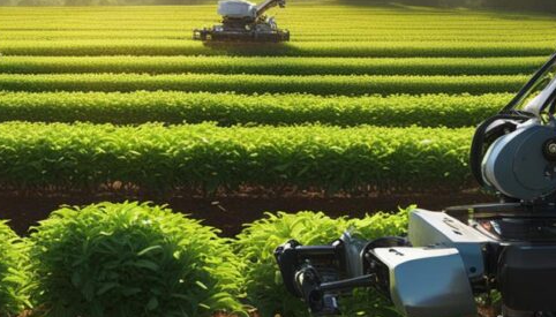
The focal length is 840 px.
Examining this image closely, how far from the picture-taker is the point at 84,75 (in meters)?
26.6

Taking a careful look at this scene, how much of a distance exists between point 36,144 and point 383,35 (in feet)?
125

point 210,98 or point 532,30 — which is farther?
point 532,30

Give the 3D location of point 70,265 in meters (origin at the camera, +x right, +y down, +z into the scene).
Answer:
(-1.38, 0.71, 5.49)

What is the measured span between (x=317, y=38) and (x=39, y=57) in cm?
1597

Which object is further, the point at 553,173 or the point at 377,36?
the point at 377,36

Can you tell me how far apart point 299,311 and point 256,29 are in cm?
3418

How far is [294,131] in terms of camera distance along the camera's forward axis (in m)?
12.1

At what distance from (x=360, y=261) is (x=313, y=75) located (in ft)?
83.9

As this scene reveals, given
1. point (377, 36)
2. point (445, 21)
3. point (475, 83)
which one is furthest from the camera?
point (445, 21)

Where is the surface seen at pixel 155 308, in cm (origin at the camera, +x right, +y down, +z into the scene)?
(-79, 96, 530)

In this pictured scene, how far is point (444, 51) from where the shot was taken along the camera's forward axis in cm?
3911

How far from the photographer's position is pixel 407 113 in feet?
57.2

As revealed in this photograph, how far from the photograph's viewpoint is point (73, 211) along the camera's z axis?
6.11 m

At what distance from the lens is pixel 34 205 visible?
35.7 feet

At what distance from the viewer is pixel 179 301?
5443mm

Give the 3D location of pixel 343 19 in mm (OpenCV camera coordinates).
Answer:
(4605, -9980, 61778)

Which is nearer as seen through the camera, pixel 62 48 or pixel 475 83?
pixel 475 83

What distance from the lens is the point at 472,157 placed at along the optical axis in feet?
14.5

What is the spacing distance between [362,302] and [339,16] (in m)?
59.8

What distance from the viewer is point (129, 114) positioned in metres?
18.6

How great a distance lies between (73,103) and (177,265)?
1414 centimetres

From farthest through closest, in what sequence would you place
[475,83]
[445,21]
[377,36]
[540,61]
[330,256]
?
[445,21], [377,36], [540,61], [475,83], [330,256]
